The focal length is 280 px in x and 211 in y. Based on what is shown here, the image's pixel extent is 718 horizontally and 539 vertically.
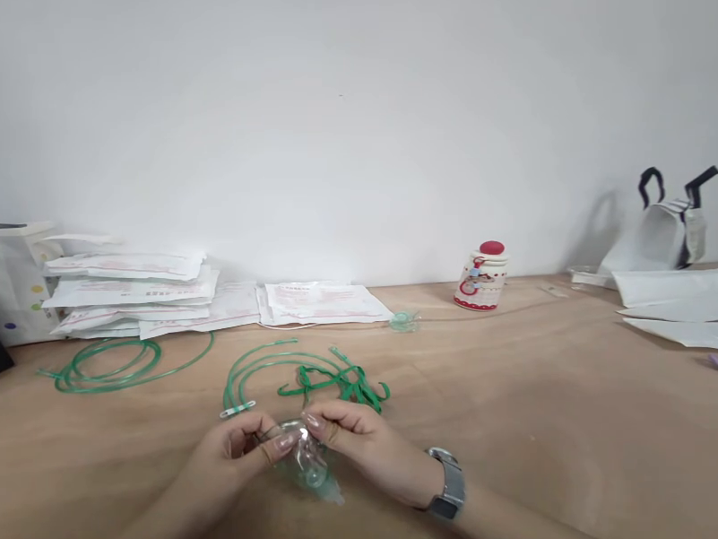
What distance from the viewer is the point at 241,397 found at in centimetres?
36.1

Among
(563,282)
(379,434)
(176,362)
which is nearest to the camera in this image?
(379,434)

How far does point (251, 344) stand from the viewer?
18.66 inches

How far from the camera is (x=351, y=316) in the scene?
57.9 cm

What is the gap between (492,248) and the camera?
63.0 centimetres

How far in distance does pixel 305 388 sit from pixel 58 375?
0.36 meters

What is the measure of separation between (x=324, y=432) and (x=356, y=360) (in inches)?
9.06

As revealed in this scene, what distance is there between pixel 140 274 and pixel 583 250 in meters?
1.06

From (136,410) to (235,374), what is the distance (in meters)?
0.13

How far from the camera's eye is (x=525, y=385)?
1.557 feet

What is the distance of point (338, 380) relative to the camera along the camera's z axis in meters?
0.41

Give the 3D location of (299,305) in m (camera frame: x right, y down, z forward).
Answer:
(-0.122, 0.098, 0.576)

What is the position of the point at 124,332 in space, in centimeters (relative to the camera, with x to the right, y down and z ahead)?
(-40.9, 15.1, 42.6)

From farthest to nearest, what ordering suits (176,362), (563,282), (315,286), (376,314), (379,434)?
(563,282) > (315,286) > (376,314) > (176,362) > (379,434)

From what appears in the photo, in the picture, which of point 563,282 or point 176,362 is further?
point 563,282

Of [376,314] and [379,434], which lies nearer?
[379,434]

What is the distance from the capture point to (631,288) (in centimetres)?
75.2

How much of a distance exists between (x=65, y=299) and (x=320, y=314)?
430 mm

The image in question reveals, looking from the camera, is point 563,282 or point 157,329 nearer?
point 157,329

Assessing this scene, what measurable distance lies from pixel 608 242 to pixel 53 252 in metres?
1.28

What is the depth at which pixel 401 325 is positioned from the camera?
578 mm

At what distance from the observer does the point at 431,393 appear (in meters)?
0.43

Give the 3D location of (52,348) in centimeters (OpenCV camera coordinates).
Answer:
(-50.6, 18.2, 37.5)
